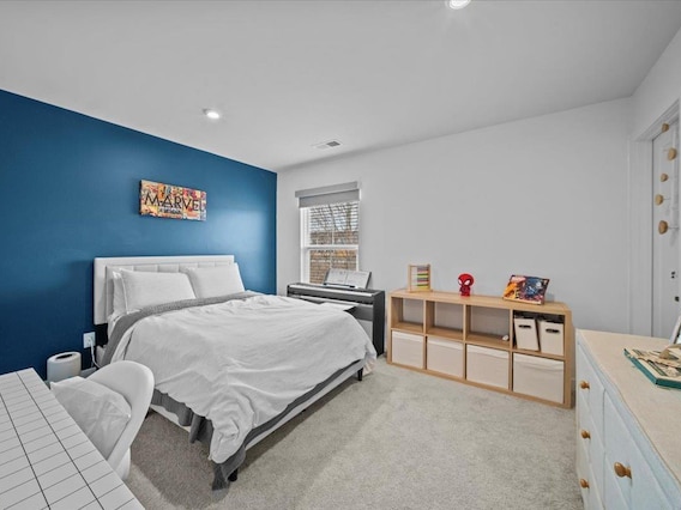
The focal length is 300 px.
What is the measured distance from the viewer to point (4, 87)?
2146 millimetres

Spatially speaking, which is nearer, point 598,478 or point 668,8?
point 598,478

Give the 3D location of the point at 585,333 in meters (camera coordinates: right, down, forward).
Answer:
(1.27, 0.41, 1.63)

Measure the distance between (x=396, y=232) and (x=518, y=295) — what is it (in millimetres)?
1427

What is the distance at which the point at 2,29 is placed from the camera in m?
1.58

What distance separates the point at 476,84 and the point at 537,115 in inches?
38.5

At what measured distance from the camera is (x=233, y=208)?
13.3 ft

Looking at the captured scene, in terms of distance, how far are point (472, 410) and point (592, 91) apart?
2680mm

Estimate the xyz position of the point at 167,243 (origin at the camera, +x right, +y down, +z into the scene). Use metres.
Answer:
(-2.03, -0.13, 3.32)

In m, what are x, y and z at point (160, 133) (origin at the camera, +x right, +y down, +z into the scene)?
(-1.97, -1.32, 3.09)

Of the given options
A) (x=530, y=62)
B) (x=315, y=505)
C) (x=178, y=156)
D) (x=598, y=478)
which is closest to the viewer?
(x=598, y=478)

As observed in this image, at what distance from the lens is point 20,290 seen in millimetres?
2279

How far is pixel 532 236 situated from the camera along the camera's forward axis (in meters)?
2.92

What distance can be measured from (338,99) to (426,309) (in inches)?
85.2

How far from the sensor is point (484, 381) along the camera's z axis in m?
2.80

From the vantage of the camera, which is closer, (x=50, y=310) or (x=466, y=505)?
(x=466, y=505)

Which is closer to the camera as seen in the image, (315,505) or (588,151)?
(315,505)

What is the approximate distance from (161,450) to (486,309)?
9.81 feet

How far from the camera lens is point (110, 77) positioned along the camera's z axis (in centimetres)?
206

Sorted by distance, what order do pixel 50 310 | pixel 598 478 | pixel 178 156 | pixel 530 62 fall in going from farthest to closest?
pixel 178 156, pixel 50 310, pixel 530 62, pixel 598 478

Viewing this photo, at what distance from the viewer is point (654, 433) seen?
2.64 feet

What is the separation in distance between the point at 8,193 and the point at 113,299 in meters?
1.16

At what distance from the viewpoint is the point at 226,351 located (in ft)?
5.62
